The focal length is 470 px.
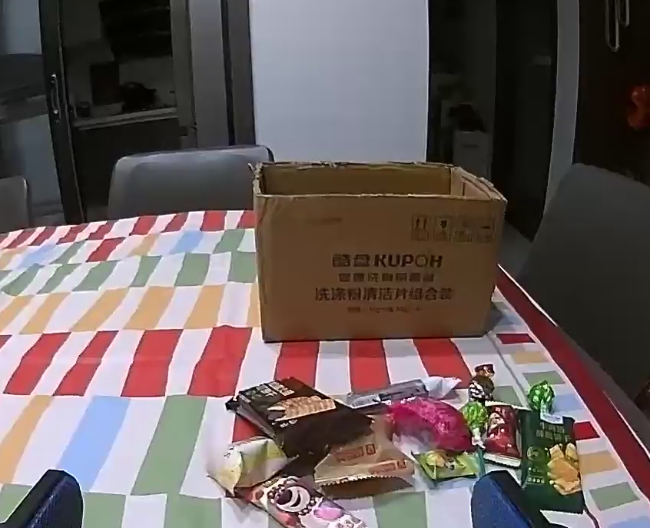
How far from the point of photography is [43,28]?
139.6 centimetres

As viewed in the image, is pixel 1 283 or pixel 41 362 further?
pixel 1 283

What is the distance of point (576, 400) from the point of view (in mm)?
375

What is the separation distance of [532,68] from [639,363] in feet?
9.342

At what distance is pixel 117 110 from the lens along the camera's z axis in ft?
11.552

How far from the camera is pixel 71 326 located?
0.485 metres

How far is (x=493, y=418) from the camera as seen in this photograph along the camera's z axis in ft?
1.094

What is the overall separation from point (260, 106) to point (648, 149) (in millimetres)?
2293

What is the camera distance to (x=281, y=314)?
0.446m

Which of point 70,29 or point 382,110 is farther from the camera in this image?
point 70,29

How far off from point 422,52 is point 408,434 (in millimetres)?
1470

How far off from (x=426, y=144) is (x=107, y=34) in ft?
9.863

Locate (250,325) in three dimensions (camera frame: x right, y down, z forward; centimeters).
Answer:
(-7.8, 6.4, 49.1)

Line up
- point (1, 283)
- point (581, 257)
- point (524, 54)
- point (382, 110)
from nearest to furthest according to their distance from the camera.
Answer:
point (1, 283) < point (581, 257) < point (382, 110) < point (524, 54)

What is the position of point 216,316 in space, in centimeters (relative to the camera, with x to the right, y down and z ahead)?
(-11.9, 5.6, 50.6)

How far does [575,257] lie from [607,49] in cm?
203.2

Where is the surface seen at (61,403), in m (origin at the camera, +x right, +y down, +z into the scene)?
(-0.234, 0.118, 0.359)

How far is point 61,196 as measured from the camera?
1669 mm

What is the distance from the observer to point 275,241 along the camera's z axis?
1.359 feet

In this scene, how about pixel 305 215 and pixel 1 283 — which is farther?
pixel 1 283

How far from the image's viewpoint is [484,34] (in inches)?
133.91

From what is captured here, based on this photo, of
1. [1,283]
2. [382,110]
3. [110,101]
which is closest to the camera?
[1,283]

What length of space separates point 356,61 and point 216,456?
145.1 centimetres
